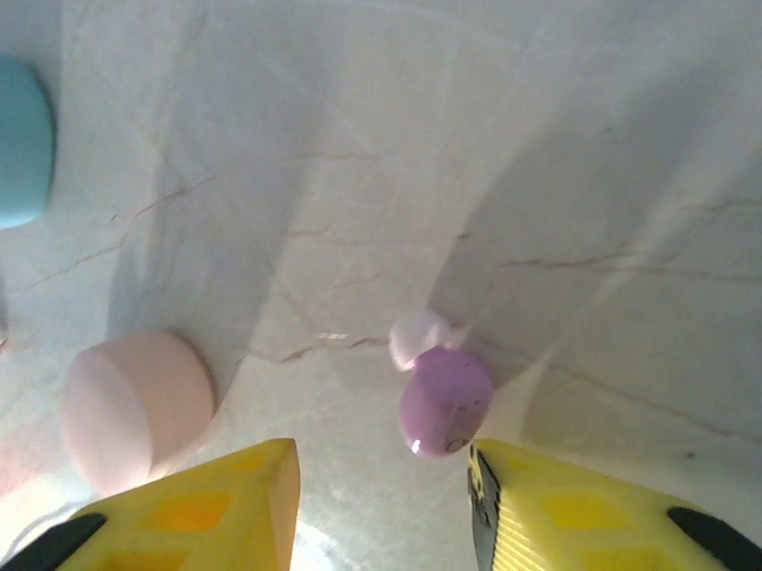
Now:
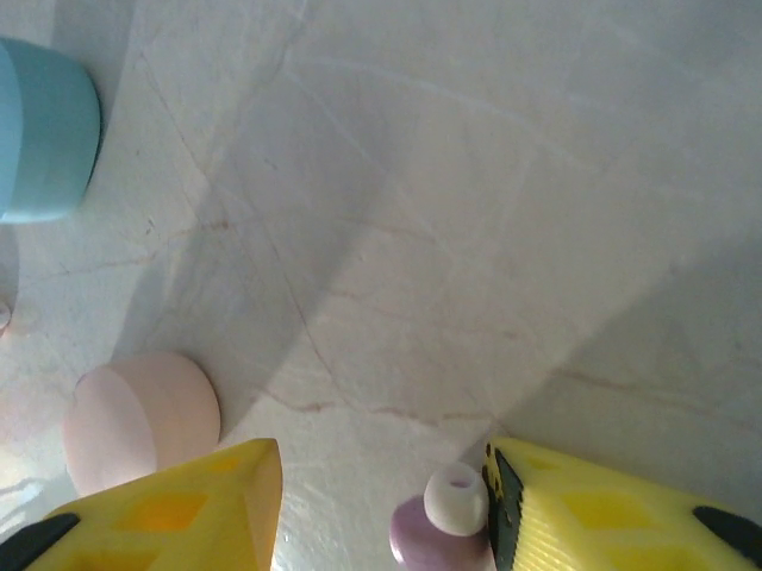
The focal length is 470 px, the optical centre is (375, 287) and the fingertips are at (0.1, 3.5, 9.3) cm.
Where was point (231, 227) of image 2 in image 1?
[189, 193]
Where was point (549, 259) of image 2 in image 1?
[488, 149]
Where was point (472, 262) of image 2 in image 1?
[417, 170]
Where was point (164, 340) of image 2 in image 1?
[147, 322]
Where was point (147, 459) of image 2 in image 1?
[143, 439]
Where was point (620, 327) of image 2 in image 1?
[567, 203]
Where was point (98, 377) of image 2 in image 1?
[84, 362]
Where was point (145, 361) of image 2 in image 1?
[130, 341]
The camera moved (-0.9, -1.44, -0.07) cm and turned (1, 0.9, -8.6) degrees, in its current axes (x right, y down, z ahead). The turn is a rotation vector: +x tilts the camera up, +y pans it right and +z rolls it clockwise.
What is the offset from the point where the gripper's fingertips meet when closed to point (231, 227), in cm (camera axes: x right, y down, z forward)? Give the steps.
Same point in image 1: (189, 193)
Lens distortion: small
Without the rotation = (189, 193) rotated by (-1, -0.9, 8.6) degrees = (197, 174)
Parallax in y = 174 - 227 = -53 px
Pixels from centre = 174 - 287 = -113 px
Depth = (focal length * move down - pixels from centre * move ahead) / parallax = (470 * (-1.44) - (-113) * (-0.07)) / (-53) = (-676.8 - 7.91) / (-53) = -684.71 / (-53) = 12.9 cm
Right of the camera = (x - centre x) * depth / focal length = (231 - 375) * 12.9 / 470 = -4.0 cm
Down from the camera = (y - centre y) * depth / focal length = (227 - 287) * 12.9 / 470 = -1.6 cm
Offset = (right, down, depth) - fingertips = (-4.0, -1.6, 12.9) - (0.1, 3.5, 9.3) = (-4.1, -5.1, 3.6) cm
Is that point where the fingertips would close? no
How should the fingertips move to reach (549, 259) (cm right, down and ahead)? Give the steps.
Same point in image 1: (488, 149)
Lens distortion: small
Without the rotation = (488, 149) rotated by (-1, -0.9, 8.6) degrees = (498, 176)
Parallax in y = 176 - 259 = -83 px
Pixels from centre = 176 - 287 = -111 px
Depth = (focal length * move down - pixels from centre * move ahead) / parallax = (470 * (-1.44) - (-111) * (-0.07)) / (-83) = (-676.8 - 7.77) / (-83) = -684.57 / (-83) = 8.2 cm
Right of the camera = (x - centre x) * depth / focal length = (549 - 375) * 8.2 / 470 = 3.0 cm
Down from the camera = (y - centre y) * depth / focal length = (259 - 287) * 8.2 / 470 = -0.5 cm
Offset = (right, down, depth) - fingertips = (3.0, -0.5, 8.2) - (0.1, 3.5, 9.3) = (2.9, -4.0, -1.1) cm
Is that point where the fingertips would close? no
